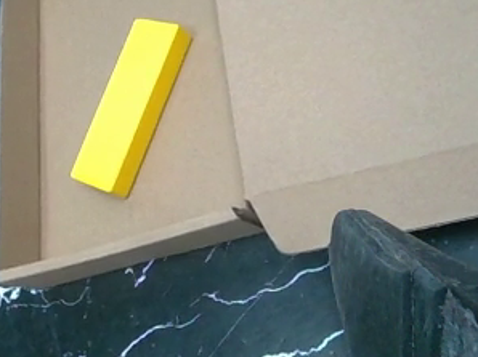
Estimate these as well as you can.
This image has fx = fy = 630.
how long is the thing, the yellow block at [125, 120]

Approx. 8.6 cm

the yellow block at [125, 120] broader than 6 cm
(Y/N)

N

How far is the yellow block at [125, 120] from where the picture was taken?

Approx. 30.1 cm

